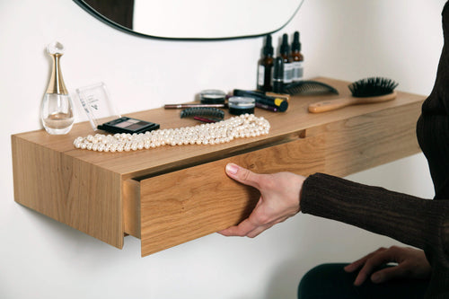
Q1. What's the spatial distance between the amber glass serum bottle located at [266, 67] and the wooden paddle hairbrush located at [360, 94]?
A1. As the crow flies, the amber glass serum bottle located at [266, 67] to the wooden paddle hairbrush located at [360, 94] is 188 mm.

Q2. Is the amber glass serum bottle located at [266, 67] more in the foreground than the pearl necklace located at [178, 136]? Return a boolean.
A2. false

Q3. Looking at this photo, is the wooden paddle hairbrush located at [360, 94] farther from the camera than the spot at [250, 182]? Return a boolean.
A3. true

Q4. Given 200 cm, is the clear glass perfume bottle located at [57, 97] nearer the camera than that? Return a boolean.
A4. true

